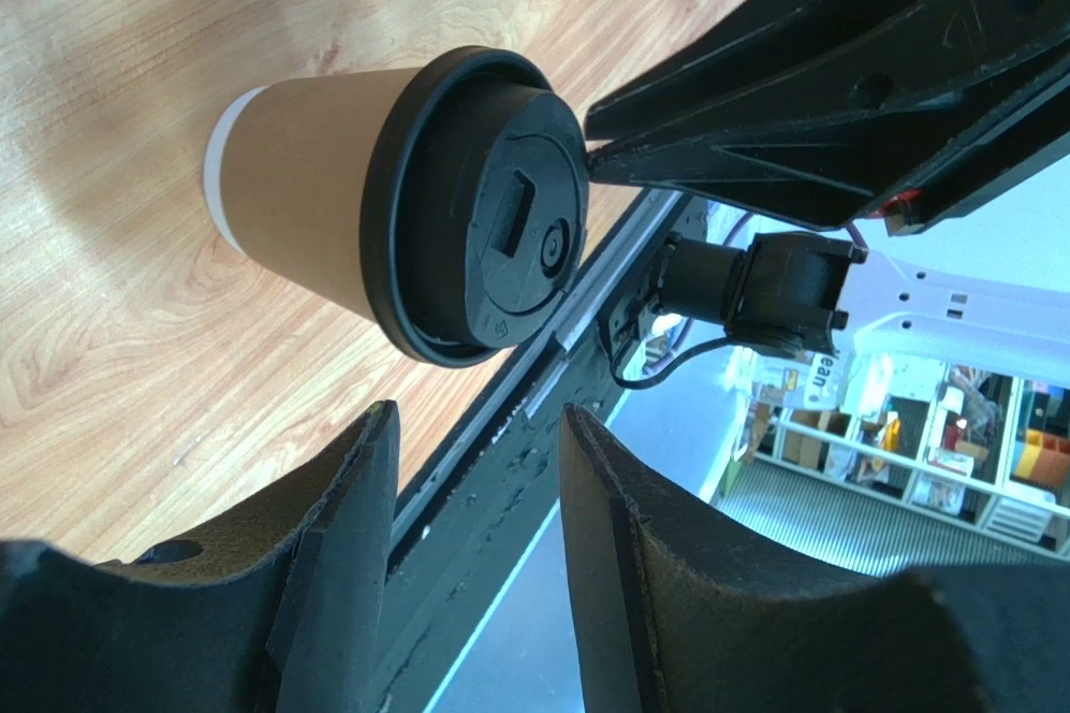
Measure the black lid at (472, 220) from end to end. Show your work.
True size ≈ 8.3 cm
Opposite edges: (465, 365), (482, 48)
Apparent size = √((482 - 465)² + (365 - 48)²) = 317 px
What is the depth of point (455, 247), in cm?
16.6
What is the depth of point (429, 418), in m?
0.366
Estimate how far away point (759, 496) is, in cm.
427.6
